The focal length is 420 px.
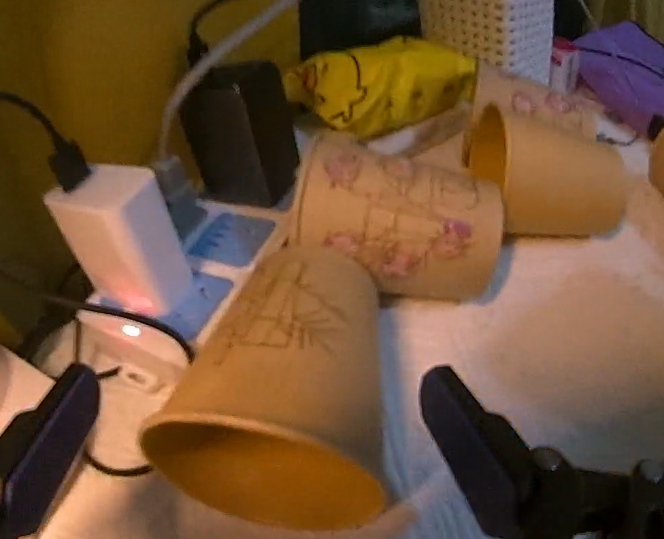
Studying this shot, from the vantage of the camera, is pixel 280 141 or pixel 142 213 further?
pixel 280 141

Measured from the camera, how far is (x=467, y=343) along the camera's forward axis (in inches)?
6.81

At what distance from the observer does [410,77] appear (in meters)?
0.234

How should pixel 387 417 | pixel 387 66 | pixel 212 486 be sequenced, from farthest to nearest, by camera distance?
pixel 387 66
pixel 387 417
pixel 212 486

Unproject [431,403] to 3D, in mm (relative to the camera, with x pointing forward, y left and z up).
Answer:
(109, -28, -36)

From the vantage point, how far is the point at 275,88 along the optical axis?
7.23 inches

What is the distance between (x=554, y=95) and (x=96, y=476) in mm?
310

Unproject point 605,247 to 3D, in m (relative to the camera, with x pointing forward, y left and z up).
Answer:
(0.204, -0.161, 0.011)

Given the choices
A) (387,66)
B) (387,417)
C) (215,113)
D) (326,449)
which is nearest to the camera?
(326,449)

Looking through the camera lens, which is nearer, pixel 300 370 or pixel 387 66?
pixel 300 370

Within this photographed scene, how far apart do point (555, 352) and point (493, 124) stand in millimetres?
116

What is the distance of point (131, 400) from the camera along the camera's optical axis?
15.8cm

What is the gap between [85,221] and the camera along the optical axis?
0.419ft

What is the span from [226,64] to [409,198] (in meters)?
0.108

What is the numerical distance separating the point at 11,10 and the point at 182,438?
185 mm

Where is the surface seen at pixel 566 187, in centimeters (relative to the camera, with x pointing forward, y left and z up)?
(17.9, -11.7, 3.8)

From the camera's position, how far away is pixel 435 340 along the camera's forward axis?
6.90 inches

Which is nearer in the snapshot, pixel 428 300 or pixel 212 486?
pixel 212 486

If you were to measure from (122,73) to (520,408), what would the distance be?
22.0 cm

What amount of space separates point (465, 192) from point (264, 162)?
0.307 feet

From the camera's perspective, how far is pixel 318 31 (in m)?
0.281

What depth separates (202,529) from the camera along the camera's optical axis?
12.2 cm

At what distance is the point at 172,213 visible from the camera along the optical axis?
0.181m
